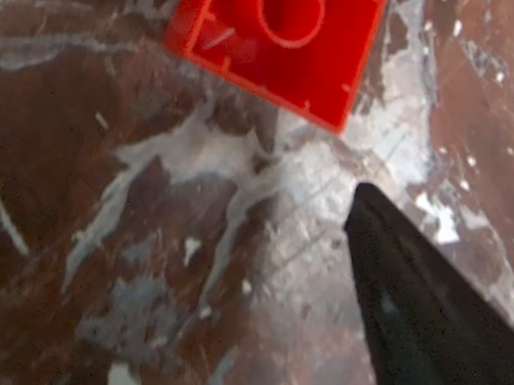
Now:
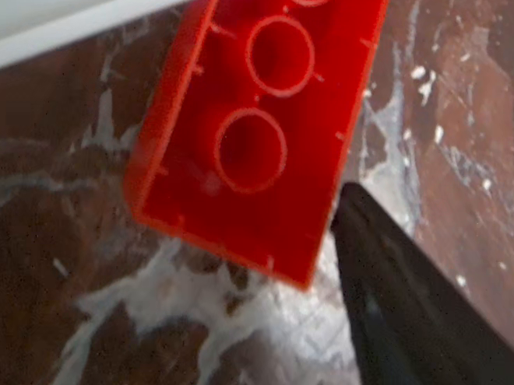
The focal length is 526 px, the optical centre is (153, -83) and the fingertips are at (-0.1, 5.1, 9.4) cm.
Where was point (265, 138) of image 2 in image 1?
out of view
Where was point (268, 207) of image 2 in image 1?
[306, 60]
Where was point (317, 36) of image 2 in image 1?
out of view
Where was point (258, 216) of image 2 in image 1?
[297, 67]
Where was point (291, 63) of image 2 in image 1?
out of view
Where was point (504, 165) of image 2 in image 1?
out of view
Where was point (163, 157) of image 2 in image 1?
[210, 4]
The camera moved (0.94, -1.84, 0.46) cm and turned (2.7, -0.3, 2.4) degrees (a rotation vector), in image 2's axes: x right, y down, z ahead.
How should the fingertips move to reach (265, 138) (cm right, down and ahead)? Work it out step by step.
Same point in image 1: out of view, so can't triangulate
Depth by eye ~ 9.2 cm
Right of the camera ~ 2.0 cm
Down from the camera ~ 3.6 cm
Offset = (right, down, depth) - fingertips = (2.0, 3.6, 9.2) - (-0.1, 5.1, 9.4) = (2.1, -1.5, -0.2) cm
If I closed now, would that point be between the fingertips? maybe
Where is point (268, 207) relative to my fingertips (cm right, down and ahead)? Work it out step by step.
Same point in image 1: (306, 60)
Lens distortion: small
Without the rotation = (306, 60) rotated by (-2.7, 0.3, -2.4) degrees = (318, 80)
Parallax in y = 80 - 207 = -127 px
Pixels from centre = 80 - (-83) = 163 px
Depth = (focal length * move down - pixels from centre * move ahead) / parallax = (526 * (-1.84) - 163 * 0.46) / (-127) = (-967.84 - 74.98) / (-127) = -1042.82 / (-127) = 8.2 cm
Right of the camera ~ 1.8 cm
Down from the camera ~ 4.2 cm
Offset = (right, down, depth) - fingertips = (1.8, 4.2, 8.2) - (-0.1, 5.1, 9.4) = (1.9, -0.9, -1.2) cm
If I closed now, would that point be between the fingertips? maybe
